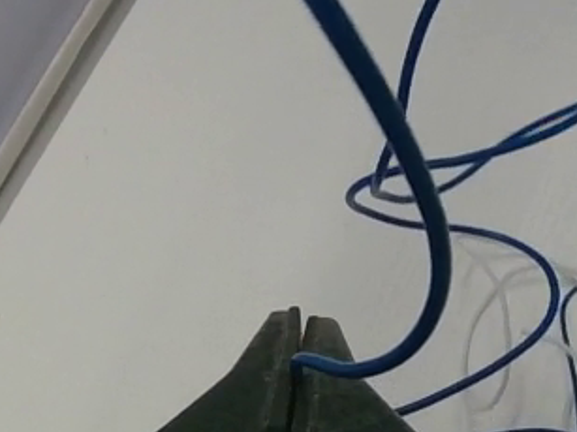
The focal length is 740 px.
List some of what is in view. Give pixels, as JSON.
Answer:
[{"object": "blue cable", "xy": [359, 59]}]

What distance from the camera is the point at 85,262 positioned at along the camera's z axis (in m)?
0.39

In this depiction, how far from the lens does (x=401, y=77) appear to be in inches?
13.70

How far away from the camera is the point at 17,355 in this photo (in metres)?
0.38

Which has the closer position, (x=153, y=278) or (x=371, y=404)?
(x=371, y=404)

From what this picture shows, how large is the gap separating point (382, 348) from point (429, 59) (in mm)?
145

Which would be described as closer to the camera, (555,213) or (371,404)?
(371,404)

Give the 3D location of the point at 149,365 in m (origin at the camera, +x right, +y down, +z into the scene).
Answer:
(-0.064, 0.070, 0.345)

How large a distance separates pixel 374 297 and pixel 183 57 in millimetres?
194

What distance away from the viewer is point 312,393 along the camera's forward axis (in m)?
0.10

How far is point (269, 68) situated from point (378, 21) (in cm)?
6.2

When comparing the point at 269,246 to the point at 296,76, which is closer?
the point at 269,246

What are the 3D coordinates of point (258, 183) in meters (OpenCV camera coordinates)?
(-0.014, -0.016, 0.365)

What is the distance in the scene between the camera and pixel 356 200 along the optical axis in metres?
0.34

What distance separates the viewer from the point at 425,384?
0.29 metres

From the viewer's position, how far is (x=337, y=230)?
1.100ft

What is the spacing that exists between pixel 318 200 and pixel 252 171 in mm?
42

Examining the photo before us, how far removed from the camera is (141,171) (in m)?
0.40
